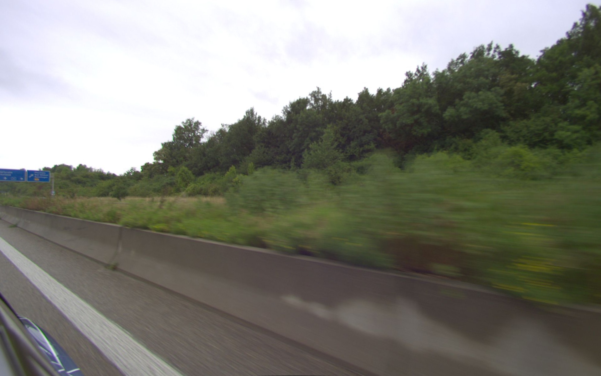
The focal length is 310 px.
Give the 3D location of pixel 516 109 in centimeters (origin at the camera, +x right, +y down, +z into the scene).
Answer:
(2551, -869, 3601)

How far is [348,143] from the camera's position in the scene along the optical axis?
54342 millimetres

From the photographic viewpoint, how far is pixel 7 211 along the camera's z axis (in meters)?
17.4

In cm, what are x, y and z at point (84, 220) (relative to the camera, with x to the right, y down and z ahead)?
(-545, 85, 804)

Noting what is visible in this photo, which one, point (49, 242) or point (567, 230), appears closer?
point (567, 230)

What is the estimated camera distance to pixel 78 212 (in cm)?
953

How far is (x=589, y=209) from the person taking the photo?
2134mm

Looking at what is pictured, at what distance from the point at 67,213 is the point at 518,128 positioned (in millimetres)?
40388

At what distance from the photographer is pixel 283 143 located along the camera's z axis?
56.6 m

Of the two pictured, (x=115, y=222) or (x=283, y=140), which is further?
(x=283, y=140)

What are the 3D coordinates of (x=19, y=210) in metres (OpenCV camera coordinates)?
(-13.22, 1.11, 14.93)

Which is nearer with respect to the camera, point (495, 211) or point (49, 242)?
point (495, 211)

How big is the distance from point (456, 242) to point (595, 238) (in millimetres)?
754

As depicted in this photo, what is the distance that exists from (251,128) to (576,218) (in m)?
67.9

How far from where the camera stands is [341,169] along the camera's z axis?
39.4m

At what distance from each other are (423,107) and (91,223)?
789 centimetres

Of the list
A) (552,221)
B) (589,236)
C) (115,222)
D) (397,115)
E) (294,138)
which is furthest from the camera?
(294,138)

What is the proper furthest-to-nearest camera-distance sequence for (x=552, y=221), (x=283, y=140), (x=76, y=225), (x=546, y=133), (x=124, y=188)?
(x=124, y=188) > (x=283, y=140) > (x=546, y=133) > (x=76, y=225) > (x=552, y=221)

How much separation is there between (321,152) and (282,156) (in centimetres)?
1398

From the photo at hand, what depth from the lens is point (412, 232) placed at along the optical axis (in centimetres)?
275

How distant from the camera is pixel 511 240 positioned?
2.10m

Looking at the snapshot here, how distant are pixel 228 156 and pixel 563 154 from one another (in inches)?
2144

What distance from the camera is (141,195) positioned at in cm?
7018
